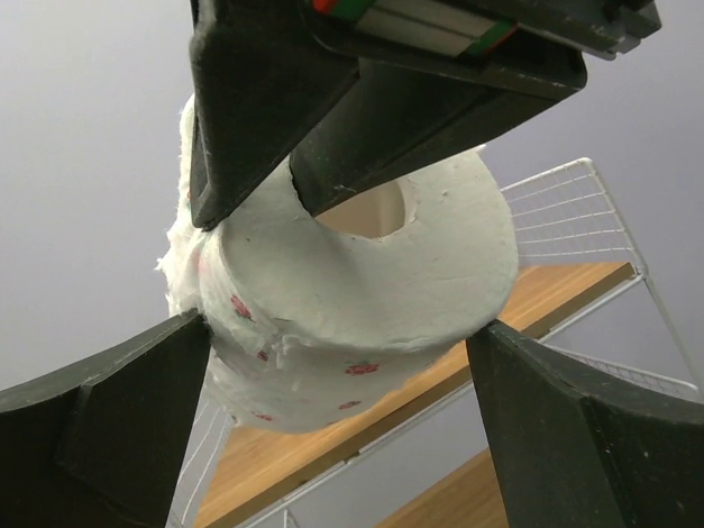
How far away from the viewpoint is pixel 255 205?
0.12 meters

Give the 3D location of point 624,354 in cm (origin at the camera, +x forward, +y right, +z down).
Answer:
(62.0, 39.1, 13.0)

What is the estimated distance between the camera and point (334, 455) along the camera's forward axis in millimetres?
232

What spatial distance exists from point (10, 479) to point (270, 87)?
6.9cm

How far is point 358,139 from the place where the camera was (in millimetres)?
105

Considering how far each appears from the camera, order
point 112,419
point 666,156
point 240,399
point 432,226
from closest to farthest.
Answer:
1. point 112,419
2. point 432,226
3. point 240,399
4. point 666,156

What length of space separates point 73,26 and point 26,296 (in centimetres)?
29.4

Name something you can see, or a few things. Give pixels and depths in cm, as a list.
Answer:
- roll [364,285]: 11.4 cm

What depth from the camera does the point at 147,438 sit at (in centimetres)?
10.5

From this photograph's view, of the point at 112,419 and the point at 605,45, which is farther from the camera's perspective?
the point at 112,419

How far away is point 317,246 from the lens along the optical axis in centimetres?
11.6

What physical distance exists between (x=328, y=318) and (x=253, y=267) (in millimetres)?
22

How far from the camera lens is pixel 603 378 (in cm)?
8.7

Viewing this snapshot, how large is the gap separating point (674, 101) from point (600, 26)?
483 millimetres

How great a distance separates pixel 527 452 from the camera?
3.90 inches

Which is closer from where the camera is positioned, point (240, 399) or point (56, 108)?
point (240, 399)

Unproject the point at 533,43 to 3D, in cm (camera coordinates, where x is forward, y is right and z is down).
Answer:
(7.4, 3.1, -3.7)

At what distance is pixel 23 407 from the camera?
0.07 meters
